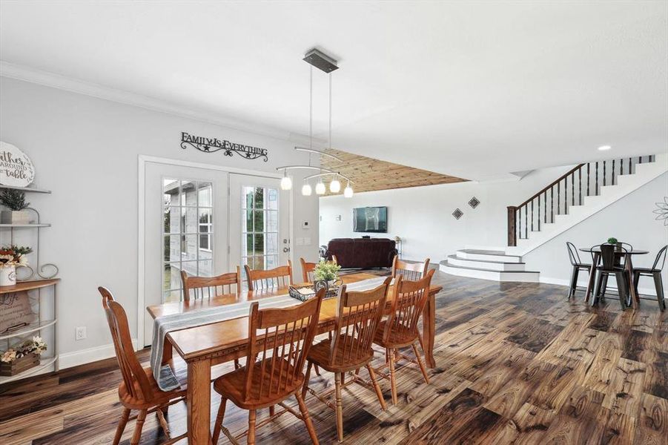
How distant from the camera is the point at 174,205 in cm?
355

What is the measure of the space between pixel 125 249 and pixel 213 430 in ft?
6.79

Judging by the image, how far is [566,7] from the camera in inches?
73.2

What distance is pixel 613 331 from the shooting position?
155 inches

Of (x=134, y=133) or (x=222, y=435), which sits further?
(x=134, y=133)

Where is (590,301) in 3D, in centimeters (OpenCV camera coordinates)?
(442, 136, 536)

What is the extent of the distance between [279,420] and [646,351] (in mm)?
3899

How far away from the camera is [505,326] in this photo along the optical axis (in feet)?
13.5

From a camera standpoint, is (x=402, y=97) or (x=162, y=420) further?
(x=402, y=97)

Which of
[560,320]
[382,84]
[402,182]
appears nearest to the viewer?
[382,84]

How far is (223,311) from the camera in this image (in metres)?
2.21

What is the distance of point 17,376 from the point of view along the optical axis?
8.53 ft

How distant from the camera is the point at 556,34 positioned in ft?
6.97

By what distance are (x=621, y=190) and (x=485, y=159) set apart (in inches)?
111

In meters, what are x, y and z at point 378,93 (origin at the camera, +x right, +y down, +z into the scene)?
(0.44, -1.28, 3.06)

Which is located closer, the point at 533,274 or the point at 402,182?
the point at 533,274

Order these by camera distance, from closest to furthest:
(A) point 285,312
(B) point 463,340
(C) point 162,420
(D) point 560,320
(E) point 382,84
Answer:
(A) point 285,312 → (C) point 162,420 → (E) point 382,84 → (B) point 463,340 → (D) point 560,320

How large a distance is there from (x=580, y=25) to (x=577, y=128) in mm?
2538

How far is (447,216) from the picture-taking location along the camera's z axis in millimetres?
9648

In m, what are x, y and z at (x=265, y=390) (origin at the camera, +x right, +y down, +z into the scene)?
(-0.38, 0.93, 1.72)

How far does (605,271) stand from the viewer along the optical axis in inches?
206

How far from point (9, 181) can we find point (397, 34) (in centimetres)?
330

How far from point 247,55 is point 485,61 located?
6.15 feet
